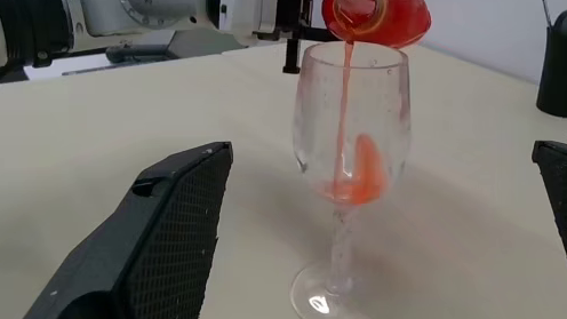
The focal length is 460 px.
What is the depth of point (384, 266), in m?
0.347
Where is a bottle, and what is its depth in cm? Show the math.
Position in the image: (374, 9)
Opposite edges: (322, 4), (430, 17)
Span in the image = sqrt((430 - 322)^2 + (17 - 4)^2) = 109 px
Physical span ≈ 7.4 cm
Depth = focal length * physical span / span in the image = 460 * 7.4 / 109 = 31.2 cm
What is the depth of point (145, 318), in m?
0.063
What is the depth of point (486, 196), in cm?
44.7
